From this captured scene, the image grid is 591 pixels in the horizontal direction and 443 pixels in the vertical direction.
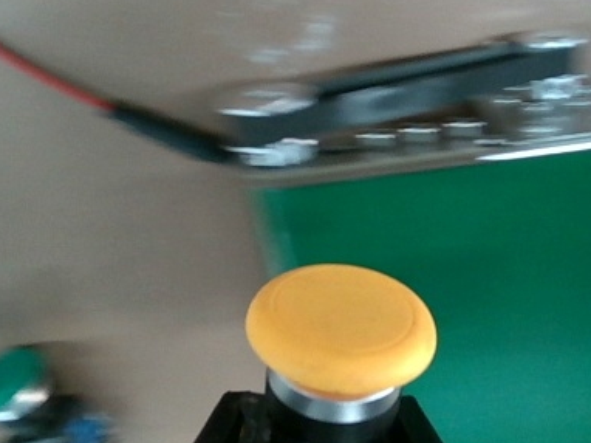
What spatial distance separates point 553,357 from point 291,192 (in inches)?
4.64

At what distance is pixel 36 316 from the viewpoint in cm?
31.9

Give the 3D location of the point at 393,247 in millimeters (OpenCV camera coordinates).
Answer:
(34, 9, 204)

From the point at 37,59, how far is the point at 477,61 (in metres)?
0.175

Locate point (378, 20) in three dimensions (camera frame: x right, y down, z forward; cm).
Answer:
(3.3, -8.0, 23.3)

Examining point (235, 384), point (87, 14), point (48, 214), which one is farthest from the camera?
point (235, 384)

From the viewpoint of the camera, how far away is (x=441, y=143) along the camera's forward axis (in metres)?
0.192

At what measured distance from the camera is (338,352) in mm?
119

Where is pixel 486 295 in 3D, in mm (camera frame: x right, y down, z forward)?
(69, 26, 210)

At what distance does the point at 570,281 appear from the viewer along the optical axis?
204mm

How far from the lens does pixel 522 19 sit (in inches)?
8.98

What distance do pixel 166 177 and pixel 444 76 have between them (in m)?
0.137

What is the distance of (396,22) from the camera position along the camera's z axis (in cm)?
23.3

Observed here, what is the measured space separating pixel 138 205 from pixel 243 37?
93 mm

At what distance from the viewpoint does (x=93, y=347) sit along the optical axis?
327mm

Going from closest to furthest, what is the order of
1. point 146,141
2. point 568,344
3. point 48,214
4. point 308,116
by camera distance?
point 308,116, point 568,344, point 146,141, point 48,214

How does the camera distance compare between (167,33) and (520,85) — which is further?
(167,33)

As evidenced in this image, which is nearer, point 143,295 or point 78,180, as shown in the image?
point 78,180

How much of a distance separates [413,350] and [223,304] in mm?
195

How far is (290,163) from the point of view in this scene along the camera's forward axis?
19.8cm

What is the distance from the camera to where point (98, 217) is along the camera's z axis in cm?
28.7

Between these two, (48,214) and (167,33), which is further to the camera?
(48,214)

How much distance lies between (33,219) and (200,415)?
140mm
